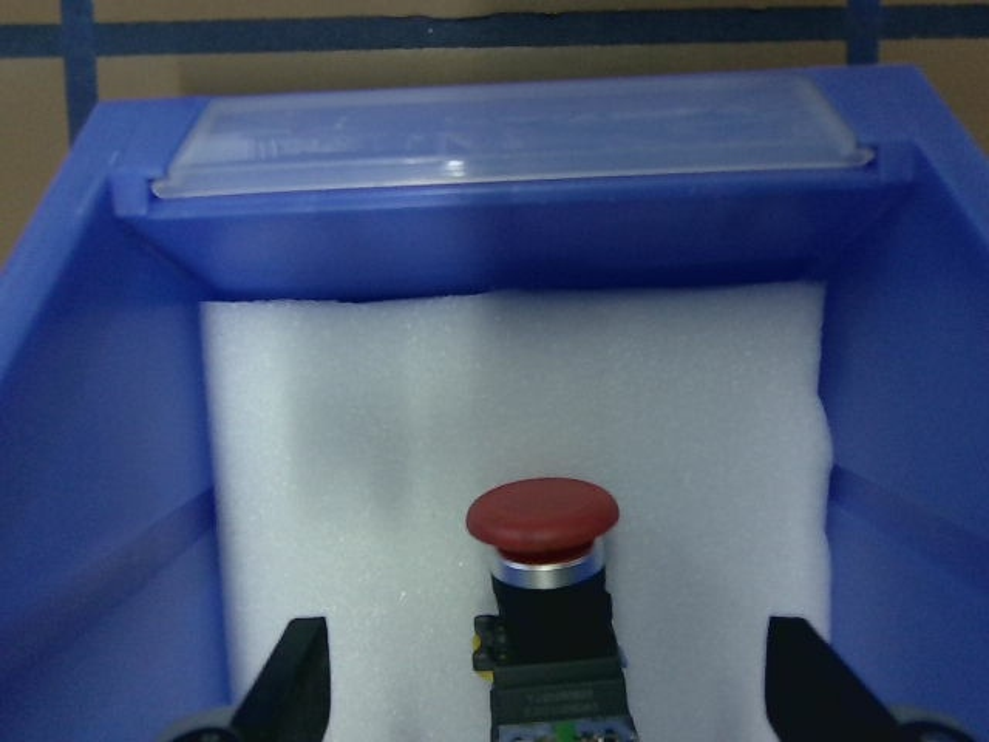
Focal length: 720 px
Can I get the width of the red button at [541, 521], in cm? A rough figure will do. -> Just about 4 cm.
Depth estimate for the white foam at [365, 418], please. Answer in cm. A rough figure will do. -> The white foam at [365, 418] sits about 20 cm away.
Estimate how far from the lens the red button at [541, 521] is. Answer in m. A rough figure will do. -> Its depth is about 0.17 m.
